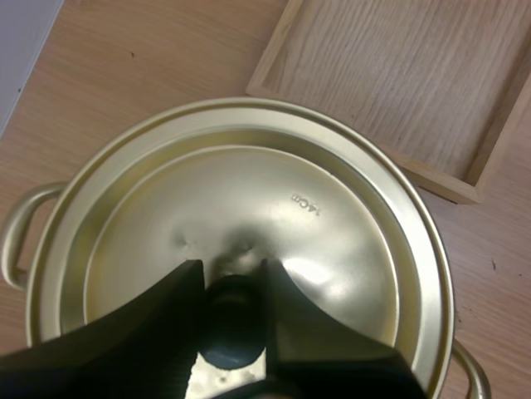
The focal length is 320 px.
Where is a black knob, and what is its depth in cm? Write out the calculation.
Pixel: (234, 328)
Edges: (232, 275), (232, 369)
Apparent span = 369 - 275 = 94 px
Actual span ~ 3.4 cm
Distance = focal length * actual span / apparent span = 320 * 3.4 / 94 = 11.6 cm
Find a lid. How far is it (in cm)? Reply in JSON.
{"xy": [250, 200], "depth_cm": 14.0}
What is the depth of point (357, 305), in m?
0.140
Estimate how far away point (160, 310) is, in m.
0.086
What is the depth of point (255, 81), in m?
0.198
